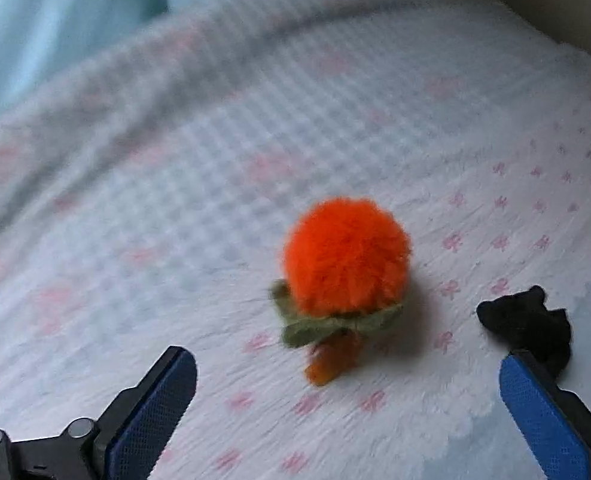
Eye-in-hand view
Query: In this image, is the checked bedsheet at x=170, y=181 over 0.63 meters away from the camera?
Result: No
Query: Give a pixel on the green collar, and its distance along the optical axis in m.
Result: x=305, y=329, 0.202 meters
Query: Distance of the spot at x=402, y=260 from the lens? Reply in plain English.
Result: The distance from the camera to the spot at x=402, y=260 comes out to 0.188 meters.
